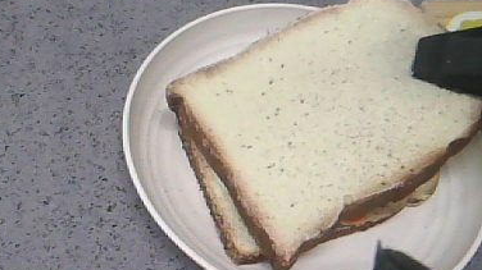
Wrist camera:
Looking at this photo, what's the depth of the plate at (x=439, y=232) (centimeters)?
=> It's roughly 33.3 cm from the lens.
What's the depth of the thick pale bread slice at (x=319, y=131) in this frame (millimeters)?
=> Estimated at 313 mm.
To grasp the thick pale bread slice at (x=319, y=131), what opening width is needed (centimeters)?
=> Probably around 11.5 cm.
